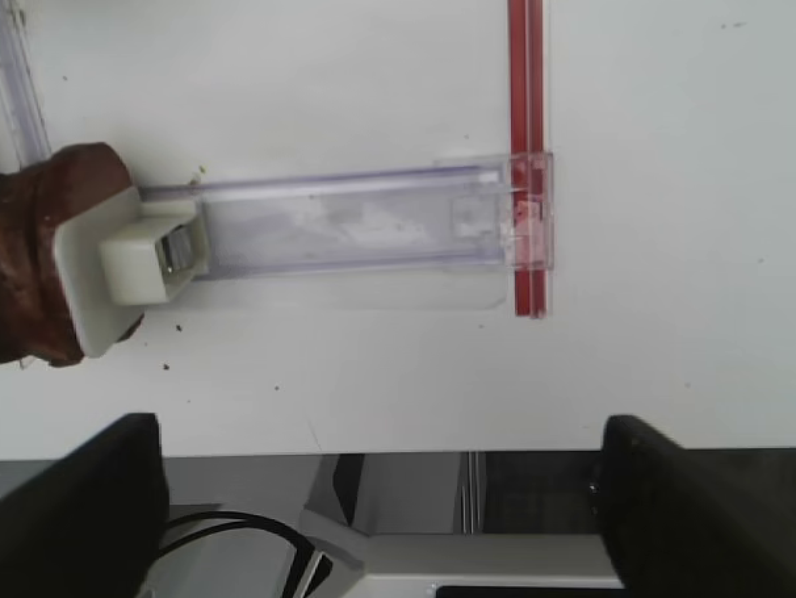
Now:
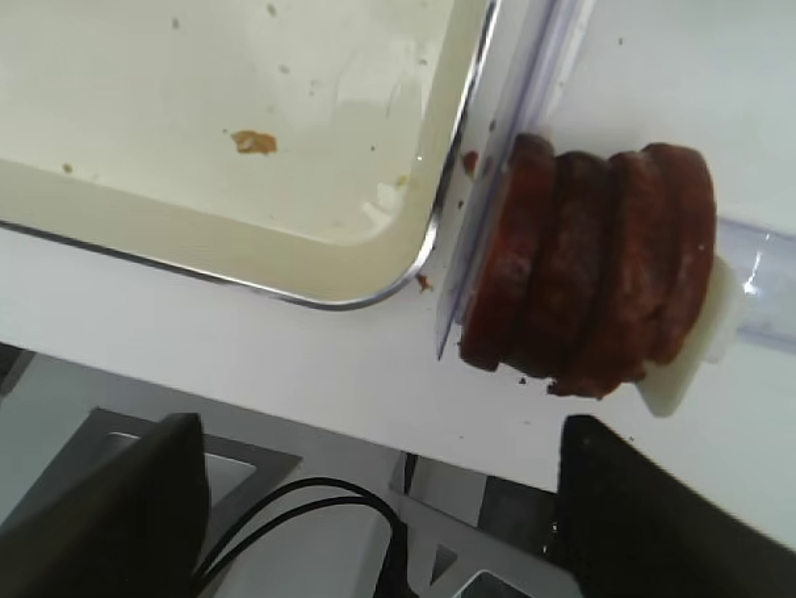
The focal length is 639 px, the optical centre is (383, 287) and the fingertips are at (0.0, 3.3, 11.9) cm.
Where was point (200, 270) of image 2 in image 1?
out of view
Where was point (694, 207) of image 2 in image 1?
[45, 189]
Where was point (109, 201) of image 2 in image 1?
out of view
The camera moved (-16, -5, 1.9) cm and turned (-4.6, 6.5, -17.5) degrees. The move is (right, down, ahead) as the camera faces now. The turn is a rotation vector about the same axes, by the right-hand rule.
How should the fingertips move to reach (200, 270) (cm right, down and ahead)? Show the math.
Same point in image 1: out of view, so can't triangulate
Estimated depth ≈ 18.5 cm
Right of the camera = (x − centre x) × depth ÷ focal length = (200 − 383) × 18.5 ÷ 639 = -5.3 cm
Down from the camera = (y − centre y) × depth ÷ focal length = (270 − 287) × 18.5 ÷ 639 = -0.5 cm
From the fingertips = (right, down, depth) − fingertips = (-5.3, -0.5, 18.5) − (0.0, 3.3, 11.9) = (-5.3, -3.8, 6.6) cm
Would closing now pinch that exact spot? no
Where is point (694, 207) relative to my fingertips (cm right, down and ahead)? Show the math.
Same point in image 1: (45, 189)
Lens distortion: small
Without the rotation = (45, 189) rotated by (4.6, -6.5, 17.5) degrees = (-3, 9)
Disparity in x = -3 − 694 = -697 px
Pixels from centre = -3 − 383 = -386 px
Depth = (focal length × move right − pixels from centre × move ahead) ÷ disparity = (639 × (-16) − (-386) × 1.9) ÷ (-697) = (-10224 − (-733.4)) ÷ (-697) = -9490.6 ÷ (-697) = 13.6 cm
Right of the camera = (x − centre x) × depth ÷ focal length = (694 − 383) × 13.6 ÷ 639 = 6.6 cm
Down from the camera = (y − centre y) × depth ÷ focal length = (207 − 287) × 13.6 ÷ 639 = -1.7 cm
From the fingertips = (right, down, depth) − fingertips = (6.6, -1.7, 13.6) − (0.0, 3.3, 11.9) = (6.6, -5.0, 1.7) cm
Would closing now pinch that exact spot? no
